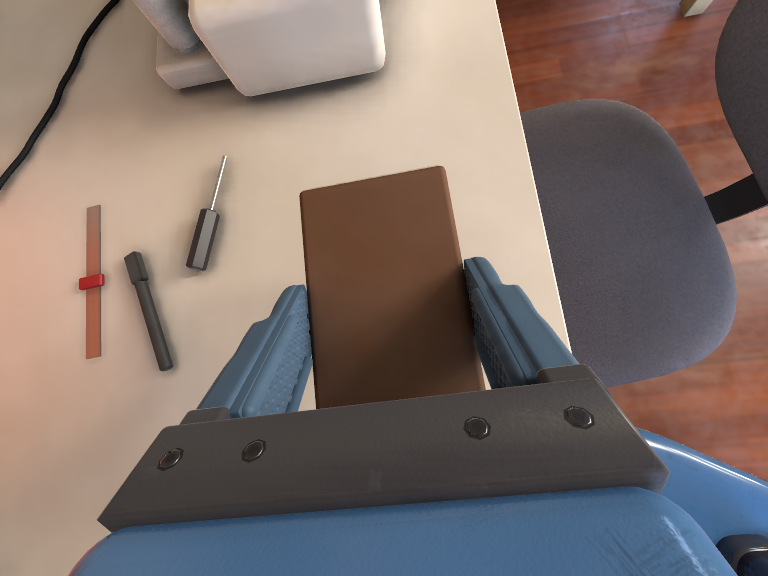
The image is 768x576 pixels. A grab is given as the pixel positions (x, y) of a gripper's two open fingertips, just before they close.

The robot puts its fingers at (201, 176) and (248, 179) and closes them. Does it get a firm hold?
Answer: No

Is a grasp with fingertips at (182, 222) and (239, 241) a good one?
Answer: Yes

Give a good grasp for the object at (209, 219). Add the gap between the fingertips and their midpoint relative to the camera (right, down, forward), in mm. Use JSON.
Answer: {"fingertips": [[180, 231], [242, 227]], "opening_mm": 62, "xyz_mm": [-159, -54, 287]}

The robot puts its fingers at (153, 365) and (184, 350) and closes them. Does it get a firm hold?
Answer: No

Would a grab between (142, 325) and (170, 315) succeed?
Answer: Yes

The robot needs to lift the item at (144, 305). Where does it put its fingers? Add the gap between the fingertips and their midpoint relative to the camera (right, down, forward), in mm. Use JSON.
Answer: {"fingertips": [[138, 317], [167, 302]], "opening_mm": 31, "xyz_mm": [-207, 20, 281]}

